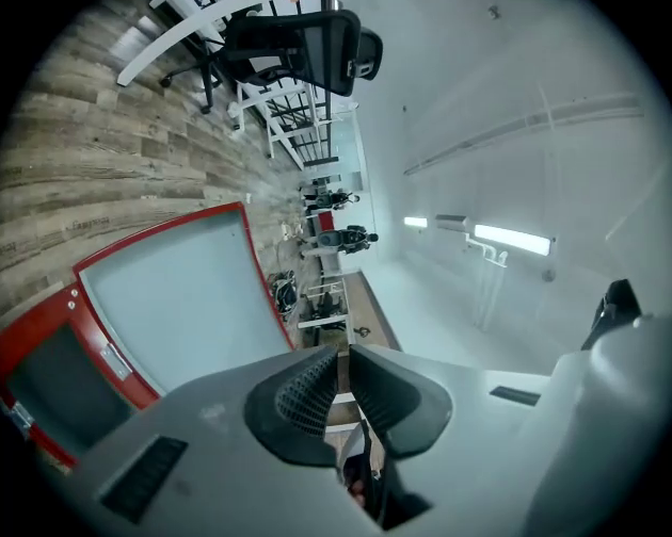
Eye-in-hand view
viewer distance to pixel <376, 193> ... 4.946 metres
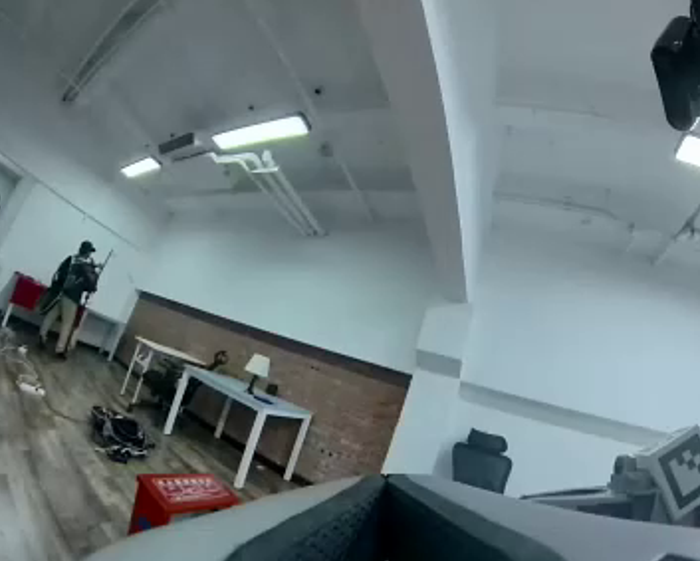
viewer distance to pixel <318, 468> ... 2.606 metres
